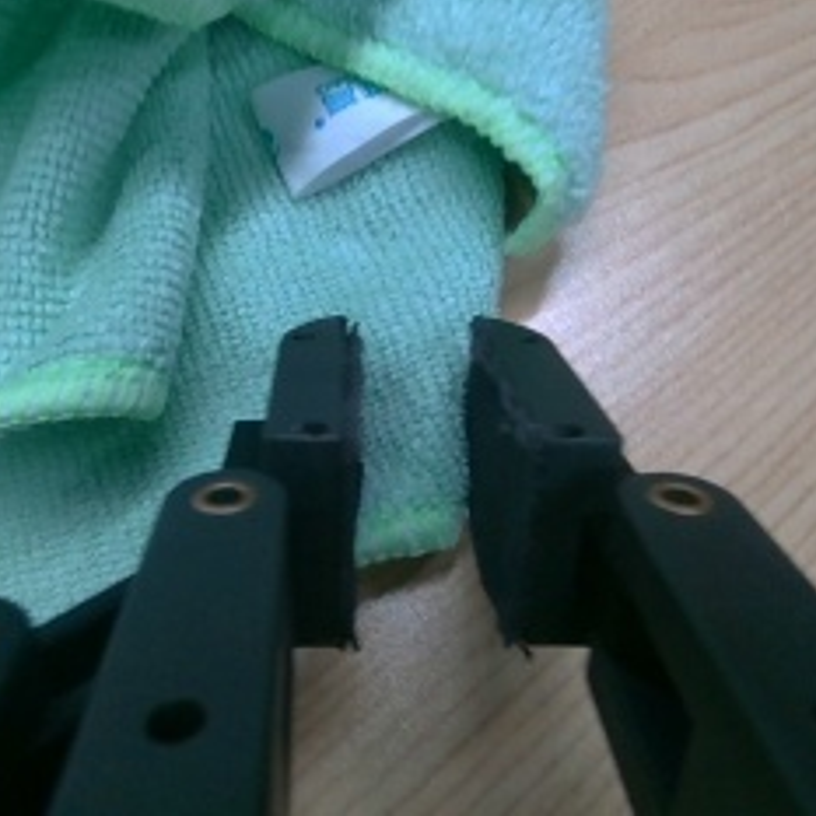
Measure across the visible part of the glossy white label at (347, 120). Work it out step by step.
Actual size ≈ 1.7 cm
Endpoints: (320, 67), (371, 167)
Size in pixels = √((371 - 320)² + (167 - 67)²) = 112 px
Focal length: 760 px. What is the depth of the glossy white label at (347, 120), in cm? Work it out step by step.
Depth = focal length · actual size / size in pixels = 760 · 1.7 / 112 = 11.5 cm
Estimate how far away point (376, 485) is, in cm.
9.7
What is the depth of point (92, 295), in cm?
9.4
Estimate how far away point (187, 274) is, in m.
0.098
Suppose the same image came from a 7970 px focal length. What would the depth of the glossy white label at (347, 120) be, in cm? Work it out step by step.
Depth = focal length · actual size / size in pixels = 7970 · 1.7 / 112 = 121.0 cm
